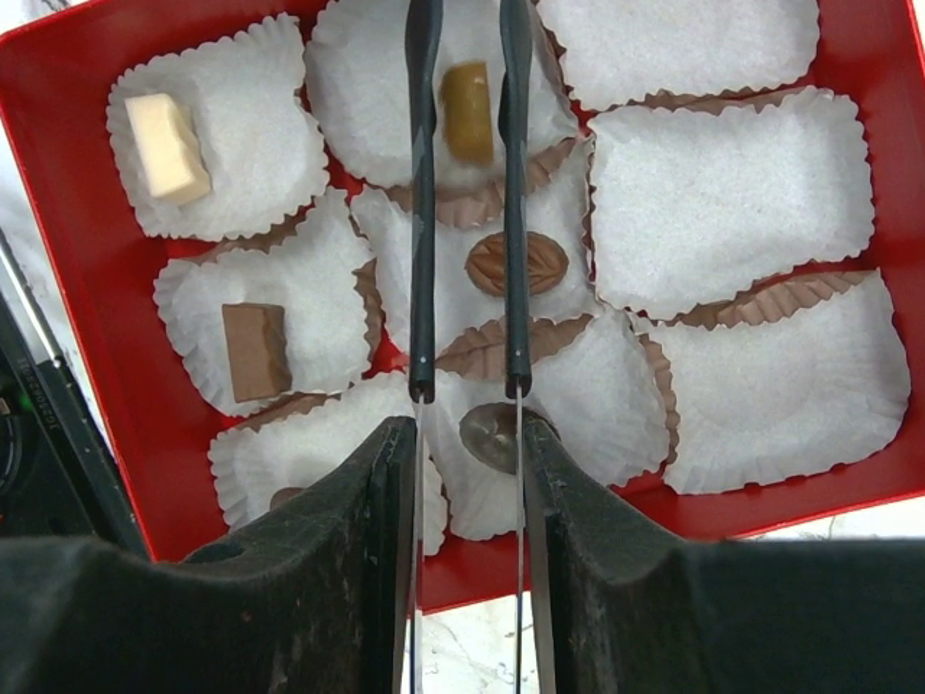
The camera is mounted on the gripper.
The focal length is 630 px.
Compared with 8 centimeters, is the white paper cups wider? Reply YES or NO.
NO.
State which way the white paper cups must move sideways for it to be horizontally centred in the photo.
left
